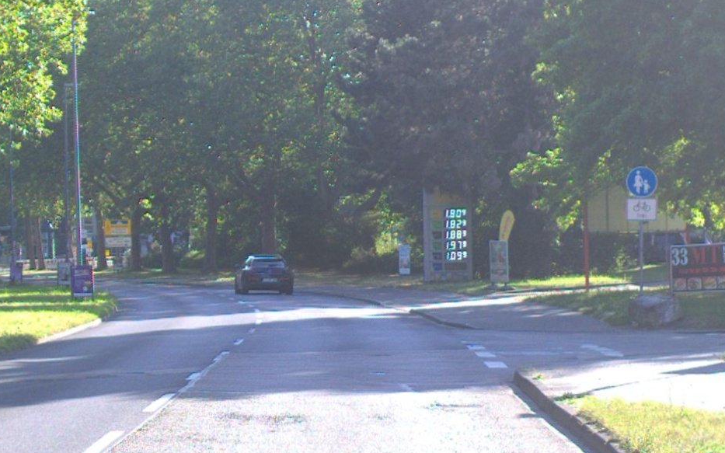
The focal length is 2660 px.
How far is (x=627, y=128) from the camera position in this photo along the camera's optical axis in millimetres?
58268

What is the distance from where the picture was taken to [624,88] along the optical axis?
198 ft

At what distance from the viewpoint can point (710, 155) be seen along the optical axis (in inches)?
2285

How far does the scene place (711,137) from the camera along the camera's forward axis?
5894 cm

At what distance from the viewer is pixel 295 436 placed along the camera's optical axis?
22.1 m

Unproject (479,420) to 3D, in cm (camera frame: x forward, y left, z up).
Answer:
(2464, -109, -179)

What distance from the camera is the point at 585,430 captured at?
23020 mm

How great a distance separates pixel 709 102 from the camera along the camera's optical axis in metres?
55.4

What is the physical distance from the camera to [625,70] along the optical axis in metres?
59.8

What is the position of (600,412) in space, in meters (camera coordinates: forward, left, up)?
(23.69, -2.12, -1.65)

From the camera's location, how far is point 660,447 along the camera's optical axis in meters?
18.4

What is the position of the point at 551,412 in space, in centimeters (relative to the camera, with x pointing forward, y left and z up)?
(2599, -184, -180)
